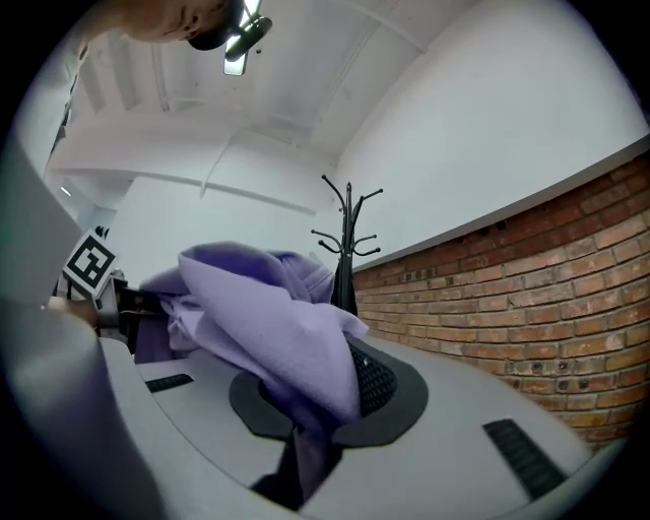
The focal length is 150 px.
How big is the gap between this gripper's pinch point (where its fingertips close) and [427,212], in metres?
0.709

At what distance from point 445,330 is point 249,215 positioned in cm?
170.2

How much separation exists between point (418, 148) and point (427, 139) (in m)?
0.068

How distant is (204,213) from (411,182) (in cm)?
169.0

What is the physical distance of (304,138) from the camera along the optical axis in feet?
5.570

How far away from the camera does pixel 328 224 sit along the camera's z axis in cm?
166.4

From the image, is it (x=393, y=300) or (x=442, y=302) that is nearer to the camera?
(x=442, y=302)

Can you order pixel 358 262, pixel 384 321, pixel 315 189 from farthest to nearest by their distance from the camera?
pixel 315 189 → pixel 358 262 → pixel 384 321

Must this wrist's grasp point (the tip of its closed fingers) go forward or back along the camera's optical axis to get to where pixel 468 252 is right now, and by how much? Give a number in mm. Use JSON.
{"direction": "forward", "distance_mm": 404}

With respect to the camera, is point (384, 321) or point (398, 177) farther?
point (384, 321)

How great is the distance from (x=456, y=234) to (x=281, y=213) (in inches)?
58.05

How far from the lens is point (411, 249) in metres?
0.696

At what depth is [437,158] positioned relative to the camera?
558mm

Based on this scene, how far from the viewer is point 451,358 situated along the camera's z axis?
468mm

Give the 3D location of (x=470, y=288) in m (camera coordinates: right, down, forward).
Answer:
(0.559, 0.116, 0.478)

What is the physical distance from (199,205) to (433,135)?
189.8cm

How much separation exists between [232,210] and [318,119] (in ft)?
4.760

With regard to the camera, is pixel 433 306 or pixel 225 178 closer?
pixel 433 306

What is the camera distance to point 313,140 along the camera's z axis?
5.632ft

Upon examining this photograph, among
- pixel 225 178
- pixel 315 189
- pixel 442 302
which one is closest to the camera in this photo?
pixel 442 302

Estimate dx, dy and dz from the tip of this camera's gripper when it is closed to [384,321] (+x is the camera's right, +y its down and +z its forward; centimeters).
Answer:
(34.4, 33.2, 78.3)

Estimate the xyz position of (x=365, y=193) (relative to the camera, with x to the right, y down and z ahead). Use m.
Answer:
(0.273, -0.523, 1.133)

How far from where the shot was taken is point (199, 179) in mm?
1168

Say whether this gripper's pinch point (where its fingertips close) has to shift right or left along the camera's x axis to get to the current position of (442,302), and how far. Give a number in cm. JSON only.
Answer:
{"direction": "right", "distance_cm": 50.8}

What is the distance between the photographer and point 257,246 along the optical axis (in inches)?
52.95

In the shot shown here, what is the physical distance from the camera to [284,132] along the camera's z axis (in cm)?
162.1

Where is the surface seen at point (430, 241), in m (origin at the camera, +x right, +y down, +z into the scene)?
(0.432, -0.081, 0.594)
